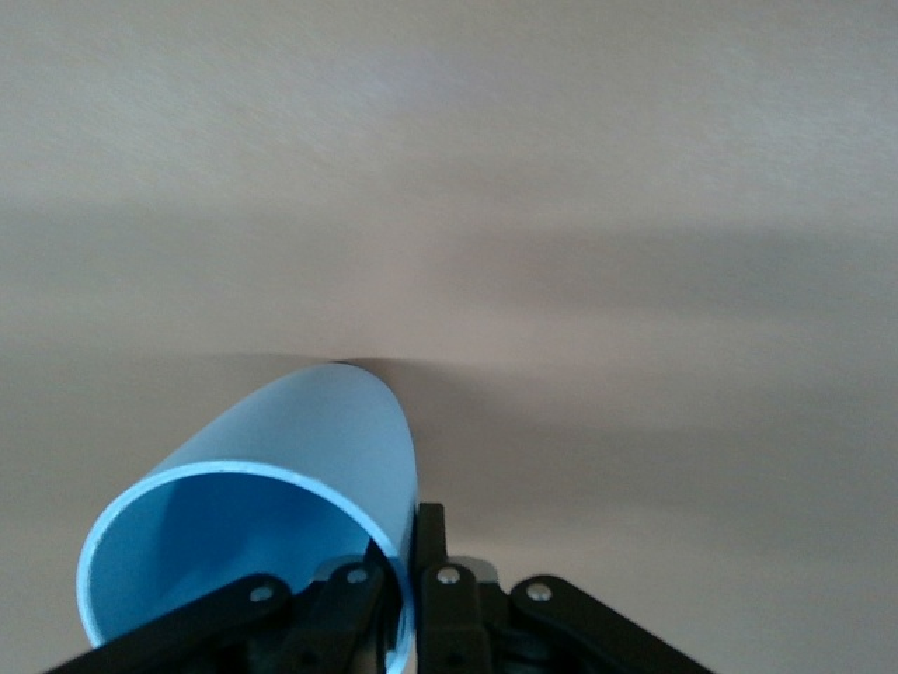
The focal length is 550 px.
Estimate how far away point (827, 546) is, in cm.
23.5
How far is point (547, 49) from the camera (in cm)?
18.6
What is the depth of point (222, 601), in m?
0.11
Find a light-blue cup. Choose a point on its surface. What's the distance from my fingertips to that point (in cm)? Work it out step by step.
Where the fingertips would meet: at (416, 537), depth ≈ 16.4 cm
Light-blue cup: at (300, 473), depth ≈ 11.9 cm
Ahead = object depth − fingertip depth = 11.9 − 16.4 = -4.5 cm
Right of the fingertips ≈ -2.3 cm
Down from the fingertips ≈ -3.0 cm
Total distance = √(ahead² + right² + down²) = √((-4.5)² + (-2.3)² + (-3.0)²) = 5.9 cm
